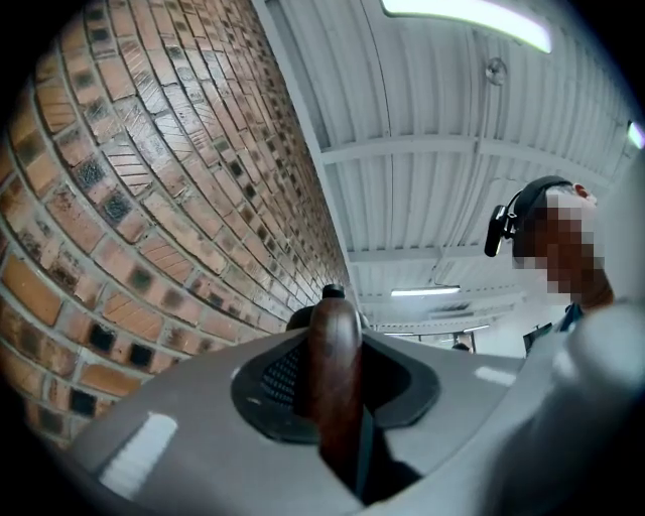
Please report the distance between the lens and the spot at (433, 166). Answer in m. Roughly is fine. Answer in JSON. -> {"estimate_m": 1.15}
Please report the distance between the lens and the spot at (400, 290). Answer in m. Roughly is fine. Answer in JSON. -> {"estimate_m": 2.34}
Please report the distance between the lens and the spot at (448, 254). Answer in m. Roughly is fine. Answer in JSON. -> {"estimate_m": 1.85}
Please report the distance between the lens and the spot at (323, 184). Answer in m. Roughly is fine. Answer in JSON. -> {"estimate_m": 1.11}
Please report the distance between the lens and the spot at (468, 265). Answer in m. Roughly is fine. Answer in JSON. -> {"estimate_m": 2.13}
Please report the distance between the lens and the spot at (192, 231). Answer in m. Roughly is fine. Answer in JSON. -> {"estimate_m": 0.26}
